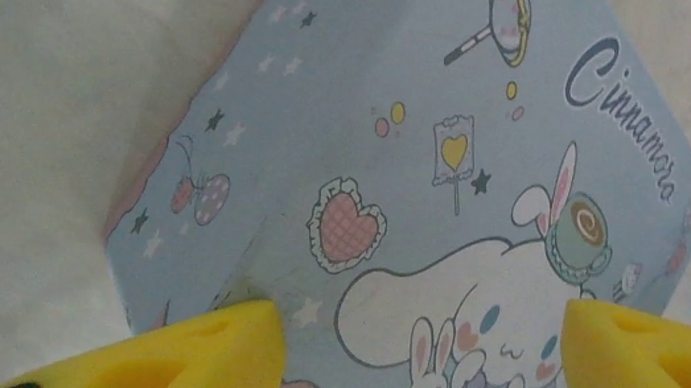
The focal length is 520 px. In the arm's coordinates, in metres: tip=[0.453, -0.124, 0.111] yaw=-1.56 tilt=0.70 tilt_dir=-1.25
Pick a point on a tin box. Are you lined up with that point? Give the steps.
Tin box: at (436, 77)
Spot straight below the gripper: (373, 291)
Error right in the image ≈ 0.016 m
Error up in the image ≈ 0.042 m
Image right, in the arm's axes = (cos(yaw), sin(yaw)) = (cos(-1.56), sin(-1.56)) = (0.011, -1.000)
Image up, in the arm's axes = (-sin(yaw), cos(yaw)) = (1.000, 0.011)
Move = error right × image right + error up × image up = 0.016 × (0.011, -1.000) + 0.042 × (1.000, 0.011) = (0.042, -0.016) m
New position = tip + move = (0.453, -0.124) + (0.042, -0.016) = (0.495, -0.140) m
Length of the move = √(0.042² + (-0.016)²) = 0.045 m
Lined up (within 0.02 m)? 0.045 ≥ 0.02, so no
